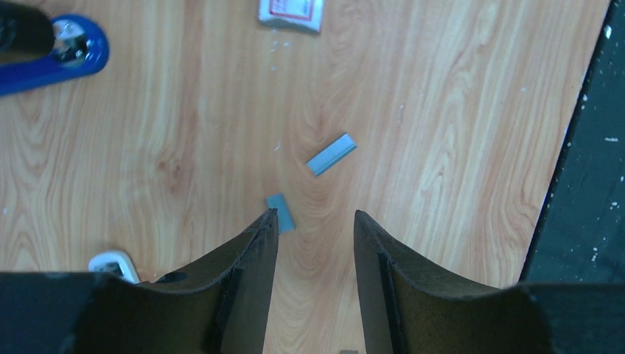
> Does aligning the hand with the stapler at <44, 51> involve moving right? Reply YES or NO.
NO
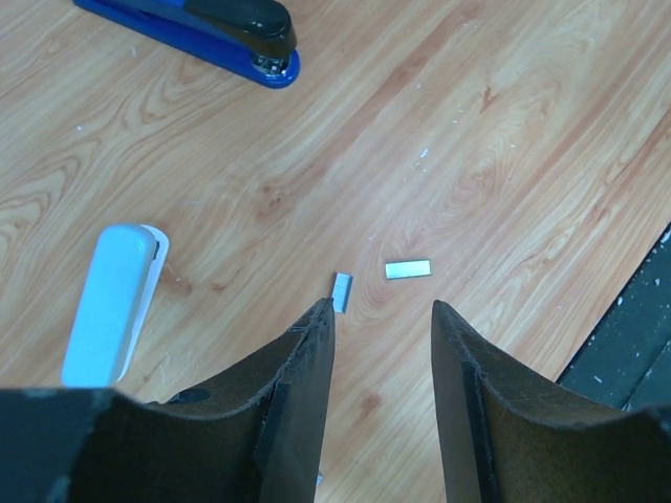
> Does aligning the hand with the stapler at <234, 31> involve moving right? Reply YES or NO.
NO
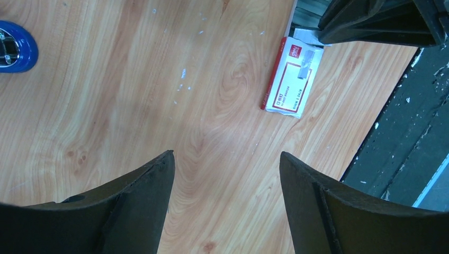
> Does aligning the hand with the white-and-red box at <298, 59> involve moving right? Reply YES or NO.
YES
